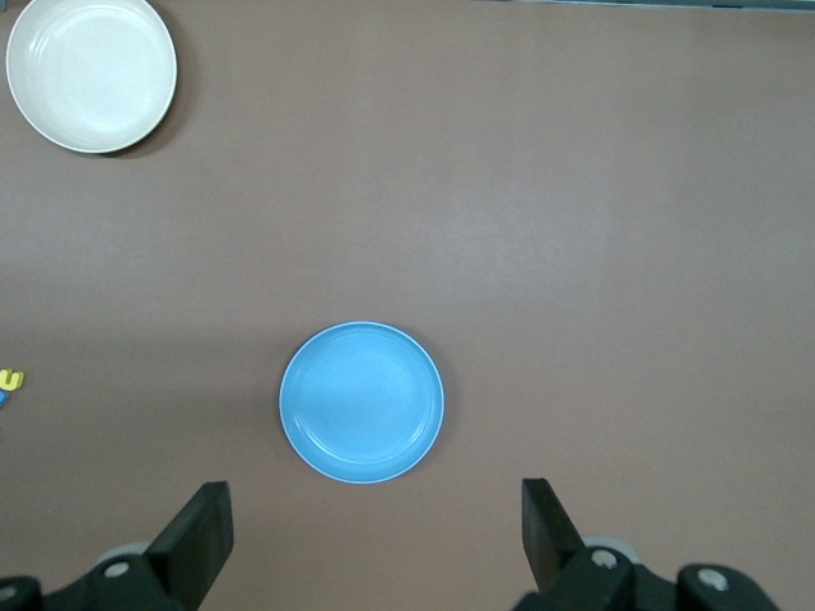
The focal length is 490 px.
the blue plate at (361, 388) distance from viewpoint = 60.8 cm
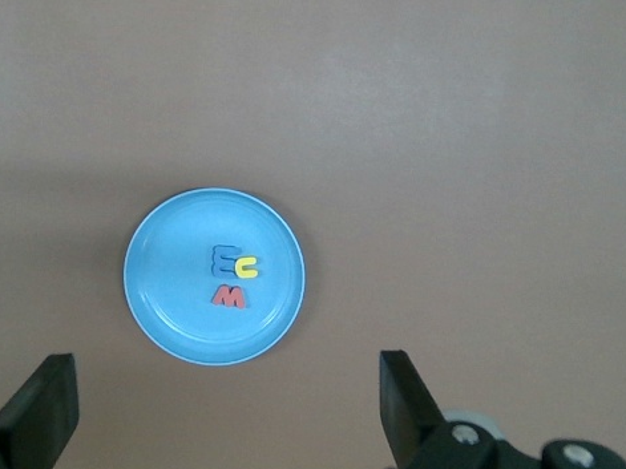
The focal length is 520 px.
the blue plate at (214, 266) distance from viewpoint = 57.5 cm
